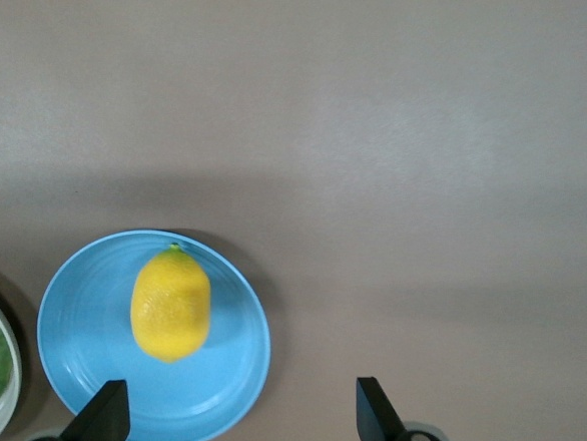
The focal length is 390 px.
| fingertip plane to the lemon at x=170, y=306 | 118 millimeters |
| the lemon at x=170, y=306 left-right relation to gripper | Left |
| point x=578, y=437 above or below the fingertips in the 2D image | Below |
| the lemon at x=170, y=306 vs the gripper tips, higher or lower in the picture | Higher |
